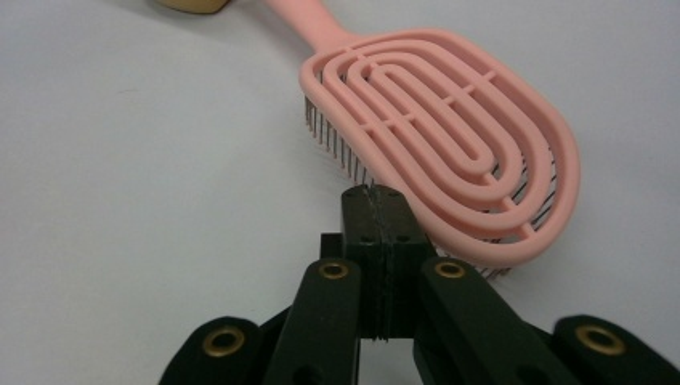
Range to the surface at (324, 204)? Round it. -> The surface at (324, 204) sits about 15 cm away.
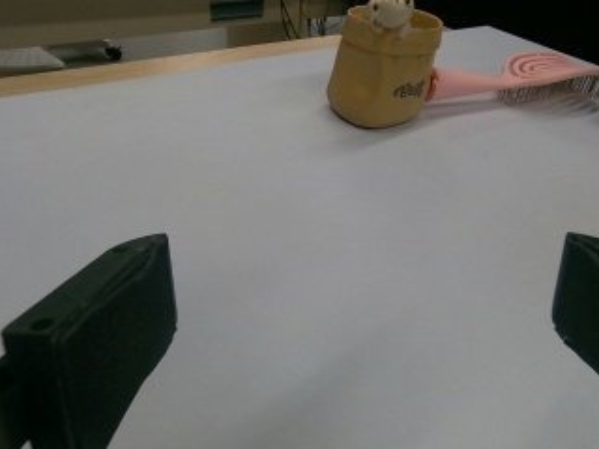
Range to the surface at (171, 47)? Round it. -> The surface at (171, 47) sits about 205 cm away.
